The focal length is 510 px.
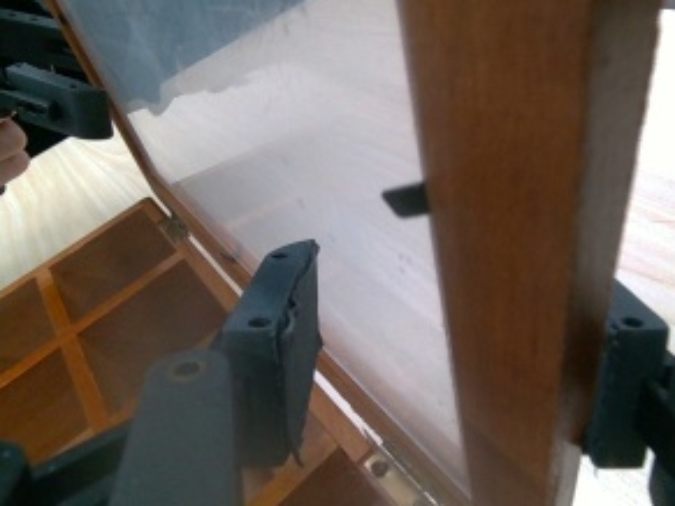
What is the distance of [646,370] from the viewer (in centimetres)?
6.9

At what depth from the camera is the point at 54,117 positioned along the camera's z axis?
0.21m

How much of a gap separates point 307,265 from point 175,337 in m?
0.18

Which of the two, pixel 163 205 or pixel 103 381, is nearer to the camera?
pixel 103 381

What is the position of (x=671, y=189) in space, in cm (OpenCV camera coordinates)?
(17.1, -3.3, 24.3)

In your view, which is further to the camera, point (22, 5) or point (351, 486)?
point (22, 5)

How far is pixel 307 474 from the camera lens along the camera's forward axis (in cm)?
15.2

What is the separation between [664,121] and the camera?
0.913 feet

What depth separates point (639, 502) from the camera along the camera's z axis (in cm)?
16.1

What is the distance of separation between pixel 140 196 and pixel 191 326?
19.1cm

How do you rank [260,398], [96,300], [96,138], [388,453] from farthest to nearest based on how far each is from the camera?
[96,300], [96,138], [388,453], [260,398]

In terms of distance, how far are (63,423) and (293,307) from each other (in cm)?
20.4

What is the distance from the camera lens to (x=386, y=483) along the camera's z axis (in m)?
0.14

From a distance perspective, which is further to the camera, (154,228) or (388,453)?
(154,228)

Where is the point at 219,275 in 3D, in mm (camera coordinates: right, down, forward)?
(-51, 10, 227)

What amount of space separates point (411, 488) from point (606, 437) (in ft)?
0.26

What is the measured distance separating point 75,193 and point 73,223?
0.158 ft

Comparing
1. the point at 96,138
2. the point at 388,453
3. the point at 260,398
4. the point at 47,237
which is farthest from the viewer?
the point at 47,237

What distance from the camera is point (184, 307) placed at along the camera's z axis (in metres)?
0.25

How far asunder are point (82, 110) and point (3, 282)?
23.0 centimetres

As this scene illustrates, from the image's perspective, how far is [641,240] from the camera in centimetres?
22.9

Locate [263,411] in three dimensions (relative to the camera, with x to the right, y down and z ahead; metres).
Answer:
(-0.011, 0.023, 0.075)

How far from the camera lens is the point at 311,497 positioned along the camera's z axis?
15.3cm
